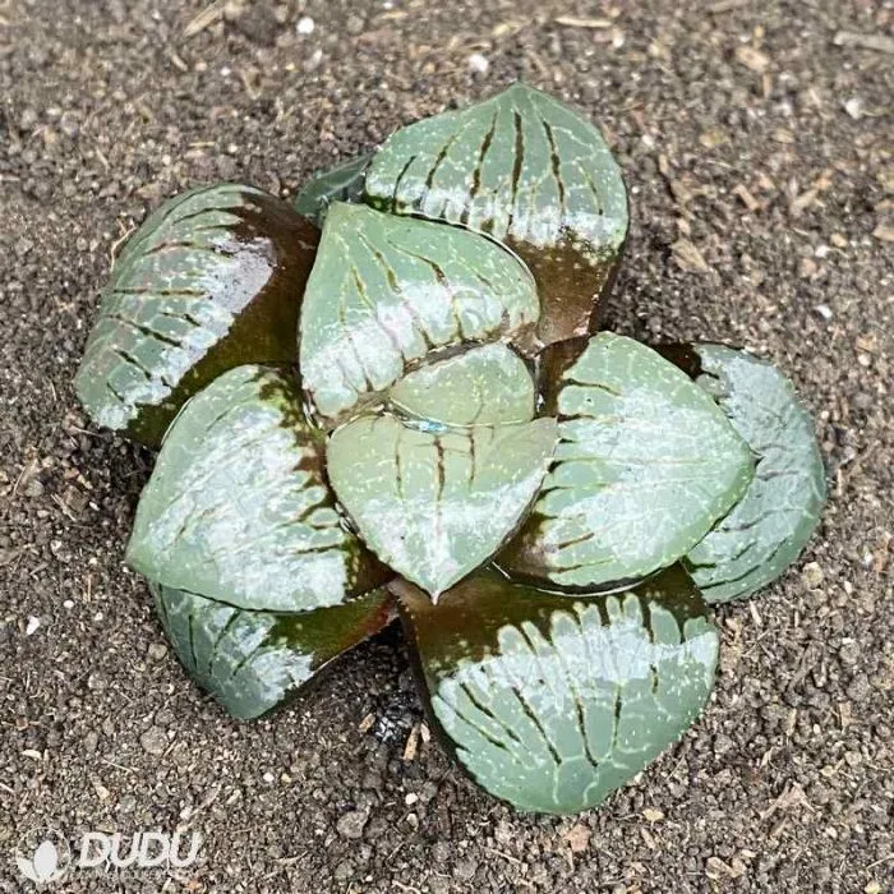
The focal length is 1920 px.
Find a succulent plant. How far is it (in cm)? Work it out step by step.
Location: (448, 447)
Opposite edges: (137, 233), (714, 636)
Apparent size = sqrt((714 - 137)**2 + (636 - 233)**2) = 704 px
Real size ~ 6.1 cm
Distance = focal length * real size / apparent size = 1920 * 6.1 / 704 = 16.6 cm
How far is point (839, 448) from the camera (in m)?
0.199
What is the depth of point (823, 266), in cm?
20.7
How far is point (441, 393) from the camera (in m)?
0.166
